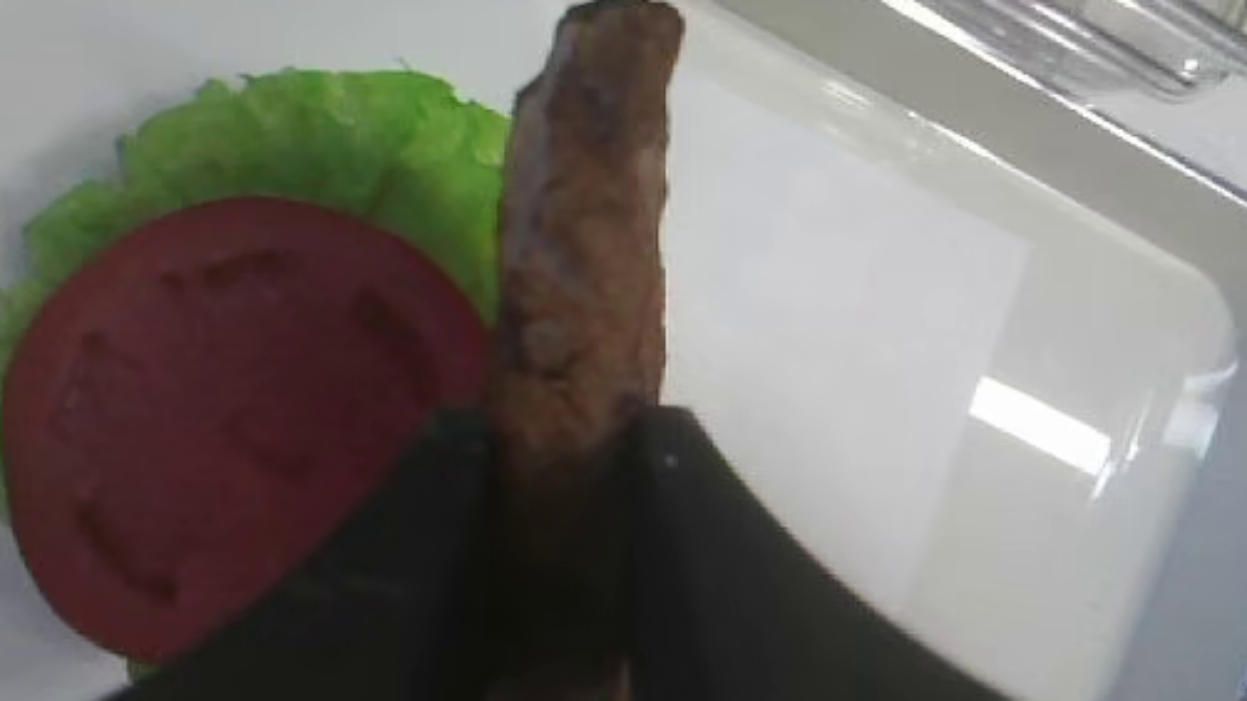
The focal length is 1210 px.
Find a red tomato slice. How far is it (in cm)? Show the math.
Location: (229, 376)
Edge pixels: (30, 569), (384, 231)
Span in the image = sqrt((384 - 30)^2 + (569 - 231)^2) = 489 px
True span ≈ 7.9 cm
Distance from the camera = focal length * true span / span in the image = 1210 * 7.9 / 489 = 19.5 cm
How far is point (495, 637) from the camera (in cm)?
11.5
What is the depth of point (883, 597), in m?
0.26
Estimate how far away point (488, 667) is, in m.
0.11
